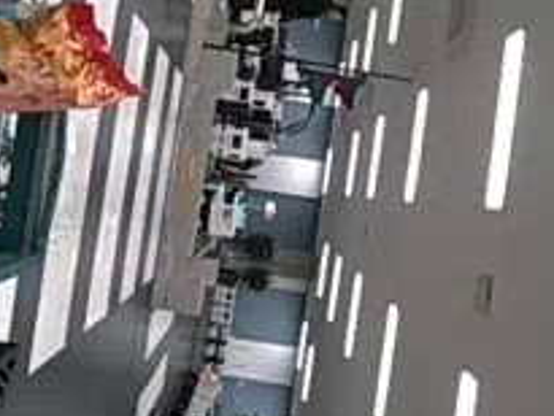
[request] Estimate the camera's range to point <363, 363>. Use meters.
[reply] I'd say 7.820 m.
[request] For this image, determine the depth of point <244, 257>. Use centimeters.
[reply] Point <244, 257> sits about 1560.5 cm away.
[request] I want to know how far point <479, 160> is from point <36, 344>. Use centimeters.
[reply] I'd say 343.6 cm.
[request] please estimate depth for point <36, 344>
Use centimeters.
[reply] Estimated at 311.5 cm.
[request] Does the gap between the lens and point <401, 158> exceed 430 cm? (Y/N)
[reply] Y
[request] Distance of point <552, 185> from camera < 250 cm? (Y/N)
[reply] N
